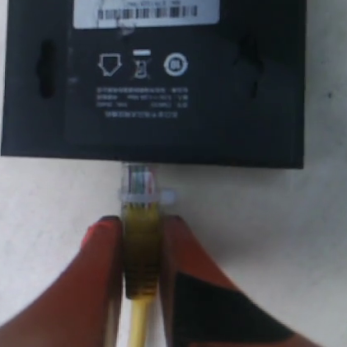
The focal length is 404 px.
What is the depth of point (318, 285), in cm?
12.0
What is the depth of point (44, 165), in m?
0.138
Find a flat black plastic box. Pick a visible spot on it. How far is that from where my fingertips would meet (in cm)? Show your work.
Where the fingertips would meet: pixel (143, 245), depth ~ 12.0 cm
Flat black plastic box: pixel (156, 82), depth ~ 10.7 cm
Forward = object depth - fingertip depth = 10.7 - 12.0 = -1.3 cm
Right of the fingertips ~ 0.3 cm
Down from the fingertips ~ -4.6 cm
Distance = sqrt(forward**2 + right**2 + down**2) = sqrt((-1.3)**2 + 0.3**2 + (-4.6)**2) = 4.8 cm
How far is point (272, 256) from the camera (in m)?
0.123
